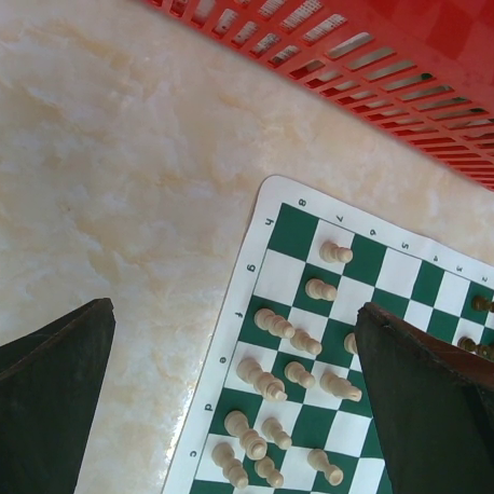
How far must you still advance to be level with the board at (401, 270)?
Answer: Still 15.4 cm.
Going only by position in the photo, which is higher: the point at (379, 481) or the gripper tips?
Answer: In the photo, the gripper tips appear higher than the point at (379, 481).
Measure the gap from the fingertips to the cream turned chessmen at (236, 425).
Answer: Around 19.7 cm to the cream turned chessmen at (236, 425).
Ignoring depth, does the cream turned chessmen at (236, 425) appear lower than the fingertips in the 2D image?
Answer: Yes.
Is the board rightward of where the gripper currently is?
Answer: Yes
